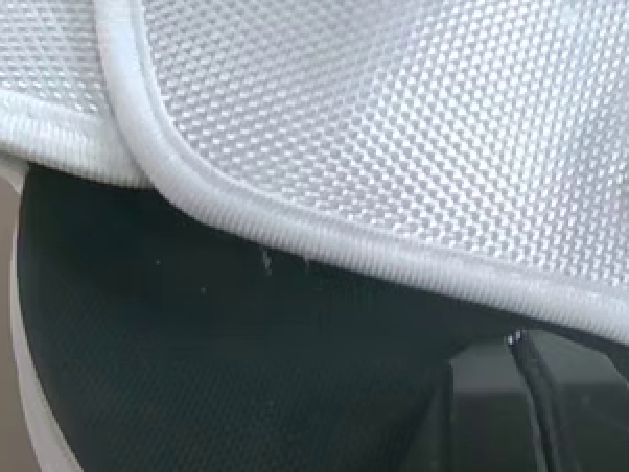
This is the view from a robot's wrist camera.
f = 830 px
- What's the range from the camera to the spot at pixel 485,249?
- 4.1 in
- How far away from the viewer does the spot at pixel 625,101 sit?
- 4.7 in
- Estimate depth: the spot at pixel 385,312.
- 4.0 in
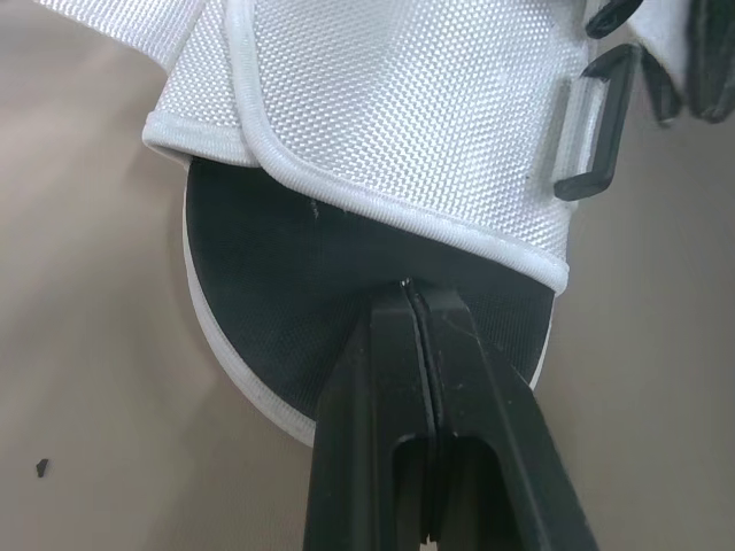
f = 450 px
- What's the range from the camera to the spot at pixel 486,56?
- 4.4 in
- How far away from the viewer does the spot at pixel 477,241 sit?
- 4.1 in
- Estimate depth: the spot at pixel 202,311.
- 3.9 in
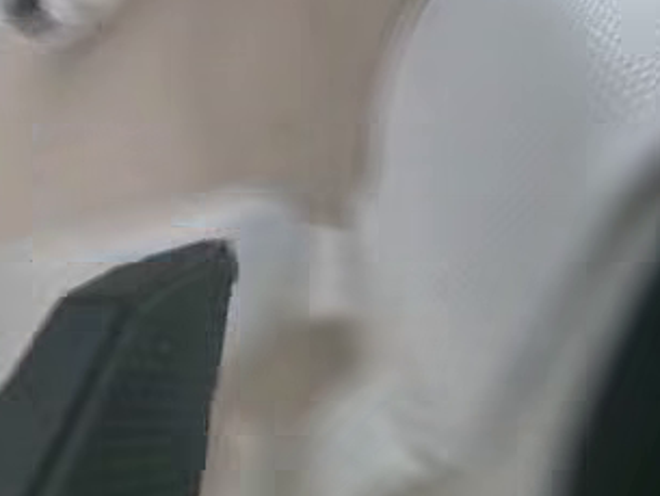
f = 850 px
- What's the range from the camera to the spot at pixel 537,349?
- 3.6 in
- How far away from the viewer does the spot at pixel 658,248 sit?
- 3.3 in
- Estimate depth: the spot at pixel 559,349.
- 3.5 in
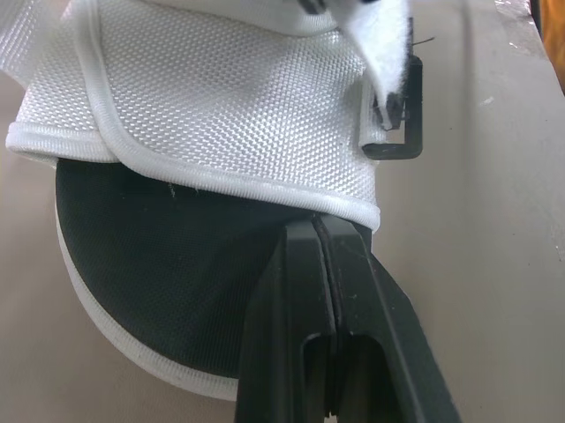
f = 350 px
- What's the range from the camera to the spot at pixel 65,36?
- 3.8 in
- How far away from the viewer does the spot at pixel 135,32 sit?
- 3.8 in
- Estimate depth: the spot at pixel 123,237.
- 3.6 in
